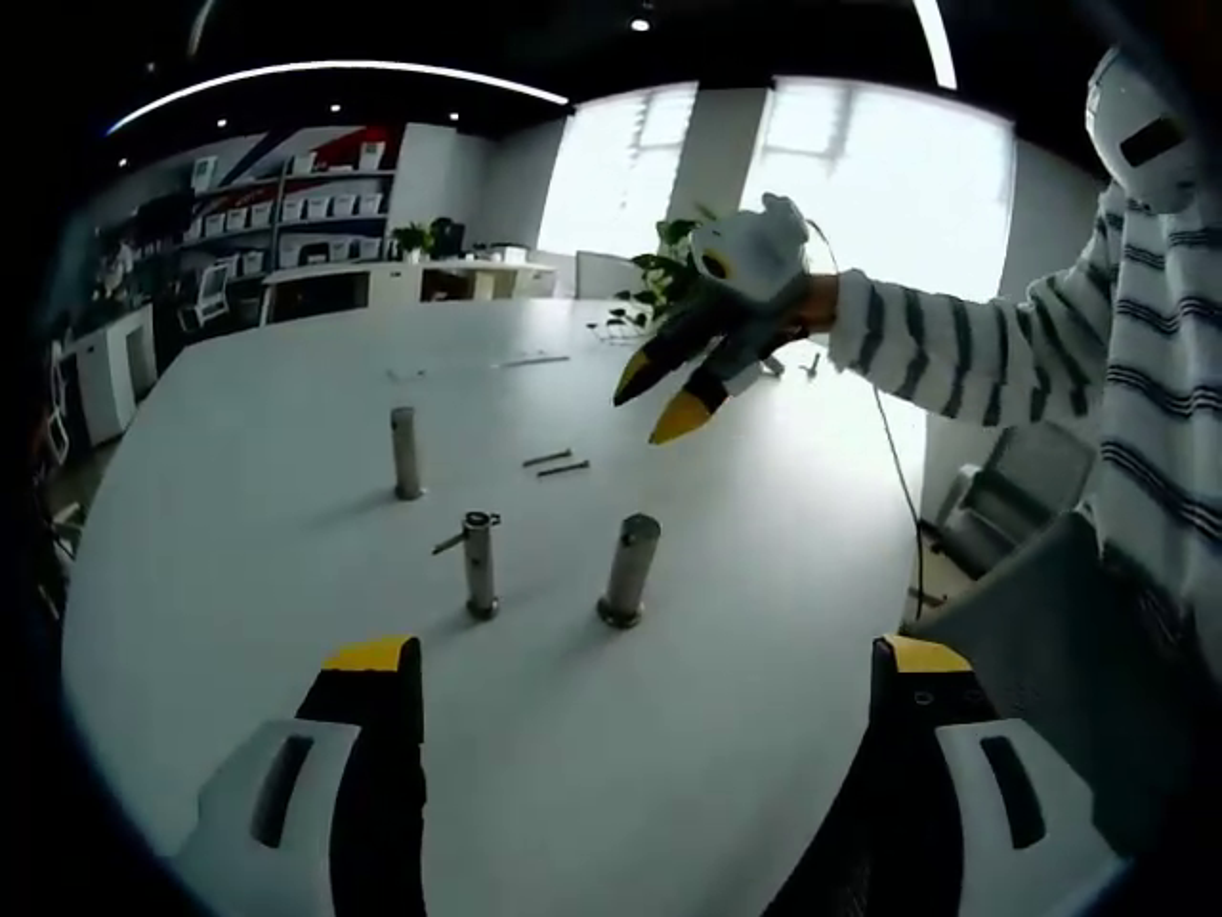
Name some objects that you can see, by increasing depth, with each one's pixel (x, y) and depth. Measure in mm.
1. metal cylinder: [478, 551]; 173 mm
2. metal cylinder: [621, 604]; 208 mm
3. metal cylinder: [405, 453]; 247 mm
4. white desk: [390, 283]; 2150 mm
5. green potted plant: [413, 239]; 2403 mm
6. white storage bin: [340, 247]; 3175 mm

